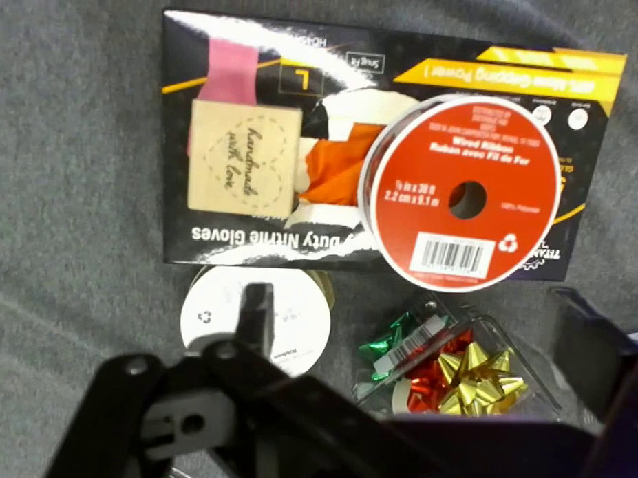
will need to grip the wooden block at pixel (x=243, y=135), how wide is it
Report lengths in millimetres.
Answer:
~50 millimetres
